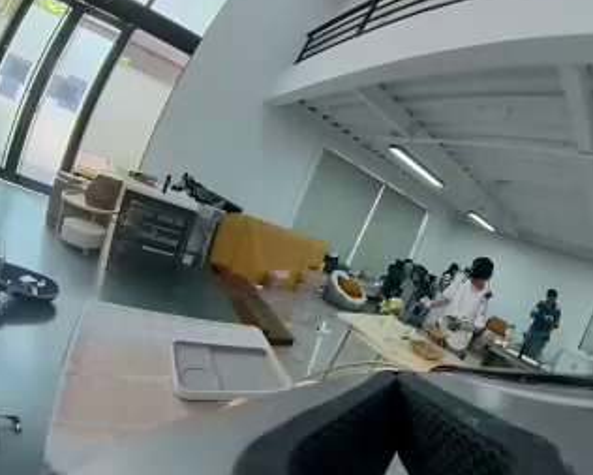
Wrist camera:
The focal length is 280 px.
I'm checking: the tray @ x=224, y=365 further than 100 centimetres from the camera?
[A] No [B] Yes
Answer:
A
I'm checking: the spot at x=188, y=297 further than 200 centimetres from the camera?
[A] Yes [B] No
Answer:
A
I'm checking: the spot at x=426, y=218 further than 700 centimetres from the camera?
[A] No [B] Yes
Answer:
A
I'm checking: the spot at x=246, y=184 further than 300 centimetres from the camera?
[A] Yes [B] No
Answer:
A
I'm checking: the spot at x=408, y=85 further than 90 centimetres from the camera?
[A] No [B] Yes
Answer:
B
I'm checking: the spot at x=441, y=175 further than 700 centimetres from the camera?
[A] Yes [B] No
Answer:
B
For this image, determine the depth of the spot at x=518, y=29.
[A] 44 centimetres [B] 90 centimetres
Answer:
B
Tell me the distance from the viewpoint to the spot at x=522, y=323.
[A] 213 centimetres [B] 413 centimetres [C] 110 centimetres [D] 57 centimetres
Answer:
B
